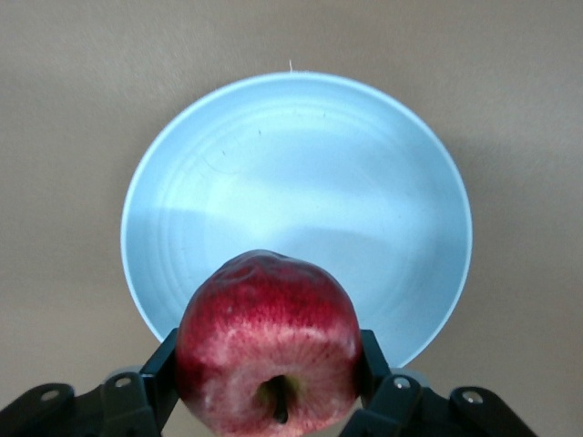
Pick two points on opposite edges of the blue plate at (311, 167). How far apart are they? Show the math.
Physical size ≈ 19.0 cm
Edges: (127, 193), (471, 233)
Size in pixels = √((471 − 127)² + (233 − 193)²) = 346 px
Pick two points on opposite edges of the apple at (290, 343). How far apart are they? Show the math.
Physical size ≈ 6.6 cm
Edges: (176, 343), (361, 343)
Size in pixels = 361 − 176 = 185 px
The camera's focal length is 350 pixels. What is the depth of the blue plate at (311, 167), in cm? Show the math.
Distance from the camera = focal length × physical size / size in pixels = 350 × 19.0 / 346 = 19.2 cm
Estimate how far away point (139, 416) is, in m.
0.087
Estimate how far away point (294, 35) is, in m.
0.192
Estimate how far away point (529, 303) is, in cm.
24.5
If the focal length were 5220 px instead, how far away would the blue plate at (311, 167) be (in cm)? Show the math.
Distance from the camera = focal length × physical size / size in pixels = 5220 × 19.0 / 346 = 286.6 cm
